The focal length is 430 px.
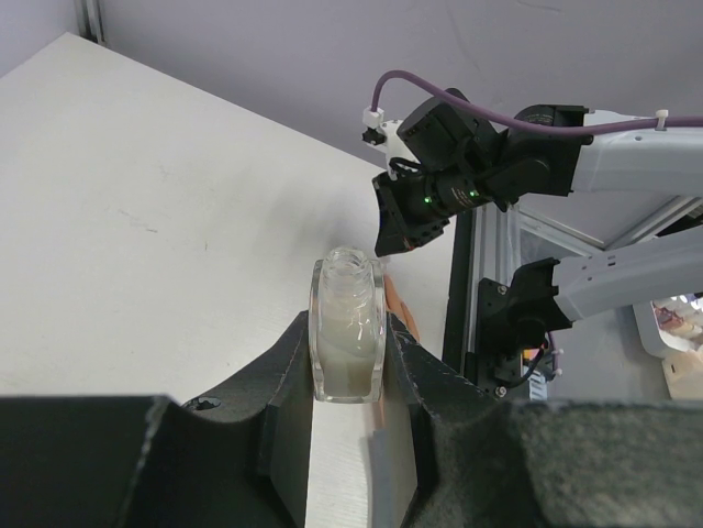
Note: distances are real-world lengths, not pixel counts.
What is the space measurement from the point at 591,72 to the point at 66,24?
0.80m

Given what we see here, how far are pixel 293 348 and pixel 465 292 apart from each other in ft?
1.92

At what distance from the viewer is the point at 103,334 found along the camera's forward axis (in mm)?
456

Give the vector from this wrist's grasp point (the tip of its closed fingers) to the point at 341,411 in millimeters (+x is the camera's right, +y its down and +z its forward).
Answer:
(-13, 146, 349)

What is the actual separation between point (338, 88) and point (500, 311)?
0.44 metres

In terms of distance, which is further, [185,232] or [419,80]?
[185,232]

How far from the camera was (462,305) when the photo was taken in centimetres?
64.9

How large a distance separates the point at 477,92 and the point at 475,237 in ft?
0.75

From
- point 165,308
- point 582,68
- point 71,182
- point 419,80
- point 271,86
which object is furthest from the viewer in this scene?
point 271,86

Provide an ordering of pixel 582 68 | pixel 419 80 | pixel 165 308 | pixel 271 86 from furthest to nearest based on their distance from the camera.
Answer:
1. pixel 271 86
2. pixel 582 68
3. pixel 165 308
4. pixel 419 80

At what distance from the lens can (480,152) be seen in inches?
15.83

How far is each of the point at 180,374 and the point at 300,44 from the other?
0.52 meters

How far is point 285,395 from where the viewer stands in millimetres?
80

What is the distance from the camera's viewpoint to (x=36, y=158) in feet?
1.77

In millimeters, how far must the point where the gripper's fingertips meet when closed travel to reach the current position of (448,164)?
321

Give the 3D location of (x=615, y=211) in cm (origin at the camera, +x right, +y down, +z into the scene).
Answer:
(47.9, -10.8, 78.1)

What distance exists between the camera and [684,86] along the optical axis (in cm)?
59.1

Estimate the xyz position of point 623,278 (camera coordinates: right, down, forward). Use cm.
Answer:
(28.5, 0.9, 45.1)

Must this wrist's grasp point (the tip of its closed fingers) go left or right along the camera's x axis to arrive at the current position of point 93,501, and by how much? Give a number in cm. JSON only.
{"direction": "left", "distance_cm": 1.6}

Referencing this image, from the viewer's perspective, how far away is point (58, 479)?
0.03 m

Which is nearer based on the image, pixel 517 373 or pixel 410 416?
pixel 410 416

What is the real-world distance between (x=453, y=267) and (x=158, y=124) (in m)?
0.50

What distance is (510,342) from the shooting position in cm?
57.5

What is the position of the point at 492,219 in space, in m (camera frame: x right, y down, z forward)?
(0.249, -0.092, 0.774)

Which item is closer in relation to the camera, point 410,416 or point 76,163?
point 410,416

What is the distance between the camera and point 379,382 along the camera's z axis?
0.410 feet

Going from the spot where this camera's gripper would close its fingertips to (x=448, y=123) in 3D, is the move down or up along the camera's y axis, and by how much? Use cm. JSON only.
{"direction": "up", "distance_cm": 15.4}
